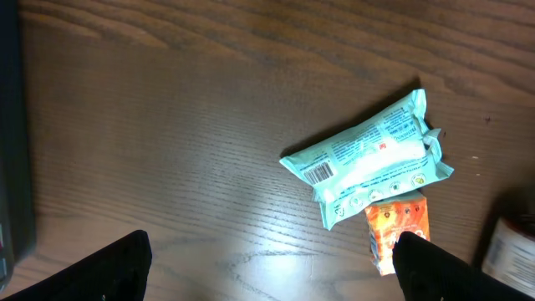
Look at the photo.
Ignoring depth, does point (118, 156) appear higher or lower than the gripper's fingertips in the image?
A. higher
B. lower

A

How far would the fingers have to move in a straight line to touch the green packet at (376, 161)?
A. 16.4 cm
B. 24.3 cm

A

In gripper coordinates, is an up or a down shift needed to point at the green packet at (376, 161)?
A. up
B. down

B

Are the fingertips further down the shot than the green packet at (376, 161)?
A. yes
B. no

A

